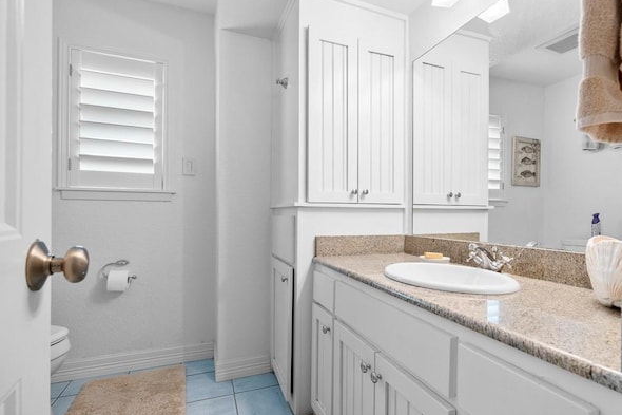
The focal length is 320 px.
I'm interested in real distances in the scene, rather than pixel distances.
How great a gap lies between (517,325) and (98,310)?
2.35 metres

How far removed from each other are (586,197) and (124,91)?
2506mm

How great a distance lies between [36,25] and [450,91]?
1.63m

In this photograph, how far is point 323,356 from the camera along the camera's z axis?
57.9 inches

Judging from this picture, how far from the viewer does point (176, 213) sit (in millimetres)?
2249

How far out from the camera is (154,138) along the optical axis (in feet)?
7.17

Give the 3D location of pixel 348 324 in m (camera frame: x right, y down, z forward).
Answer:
(0.15, 0.46, 1.24)

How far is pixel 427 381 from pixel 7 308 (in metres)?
0.85

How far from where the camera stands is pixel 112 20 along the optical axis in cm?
211

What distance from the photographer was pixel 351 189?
5.70ft

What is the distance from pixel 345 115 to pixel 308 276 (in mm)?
878

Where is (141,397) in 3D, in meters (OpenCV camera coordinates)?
(-0.94, 1.06, 1.80)

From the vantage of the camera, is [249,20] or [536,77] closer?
[536,77]

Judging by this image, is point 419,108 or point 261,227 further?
point 261,227

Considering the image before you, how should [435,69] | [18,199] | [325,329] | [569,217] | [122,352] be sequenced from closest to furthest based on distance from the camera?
[18,199], [569,217], [325,329], [435,69], [122,352]

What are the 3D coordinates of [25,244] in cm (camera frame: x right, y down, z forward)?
(-39, 5, 44)

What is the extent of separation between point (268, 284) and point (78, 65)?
1827 millimetres

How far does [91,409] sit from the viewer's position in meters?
1.70

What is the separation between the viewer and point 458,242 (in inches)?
59.7

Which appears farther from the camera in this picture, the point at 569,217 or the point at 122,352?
the point at 122,352

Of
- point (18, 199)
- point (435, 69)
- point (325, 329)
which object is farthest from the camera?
point (435, 69)

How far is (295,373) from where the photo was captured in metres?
1.65

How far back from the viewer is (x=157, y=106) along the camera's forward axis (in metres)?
2.20
